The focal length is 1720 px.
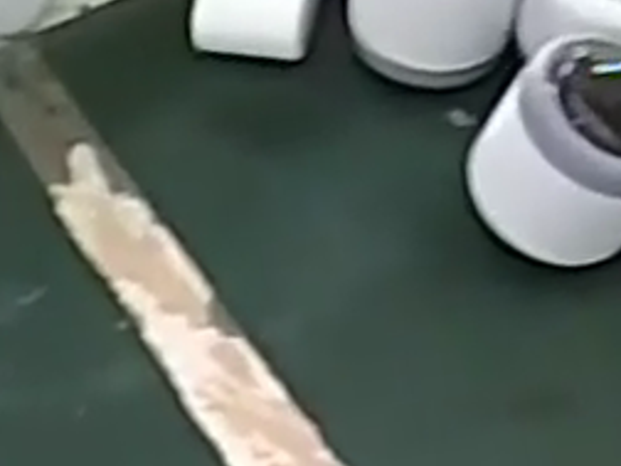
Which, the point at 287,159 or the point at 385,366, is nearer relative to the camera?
the point at 385,366

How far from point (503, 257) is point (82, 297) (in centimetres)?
13.8

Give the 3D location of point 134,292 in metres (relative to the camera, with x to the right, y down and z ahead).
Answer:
(-0.057, 0.019, 0.560)

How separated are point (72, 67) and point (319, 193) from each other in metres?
0.11

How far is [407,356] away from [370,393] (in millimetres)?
17

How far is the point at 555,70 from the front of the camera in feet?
1.74

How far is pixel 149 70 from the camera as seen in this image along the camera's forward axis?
0.62m

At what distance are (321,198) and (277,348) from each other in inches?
2.51

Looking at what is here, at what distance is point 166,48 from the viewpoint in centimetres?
63.0

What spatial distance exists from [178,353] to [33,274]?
0.06m

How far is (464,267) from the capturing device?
562 millimetres

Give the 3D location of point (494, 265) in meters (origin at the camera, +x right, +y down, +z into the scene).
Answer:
(0.060, 0.010, 0.560)

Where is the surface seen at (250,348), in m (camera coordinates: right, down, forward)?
(-0.019, 0.037, 0.548)

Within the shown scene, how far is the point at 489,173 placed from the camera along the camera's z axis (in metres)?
0.56

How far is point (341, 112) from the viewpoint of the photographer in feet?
2.01

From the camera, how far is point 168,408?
0.54m

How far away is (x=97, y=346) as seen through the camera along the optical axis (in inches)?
21.80

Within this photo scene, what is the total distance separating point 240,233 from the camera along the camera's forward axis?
1.897 ft

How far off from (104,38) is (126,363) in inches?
5.54
